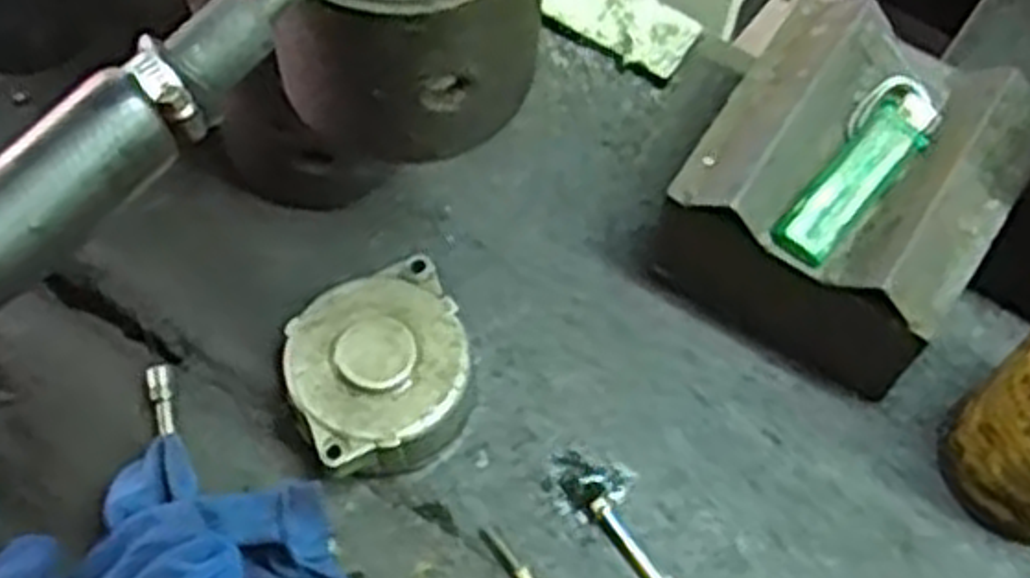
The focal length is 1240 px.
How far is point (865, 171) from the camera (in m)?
0.485
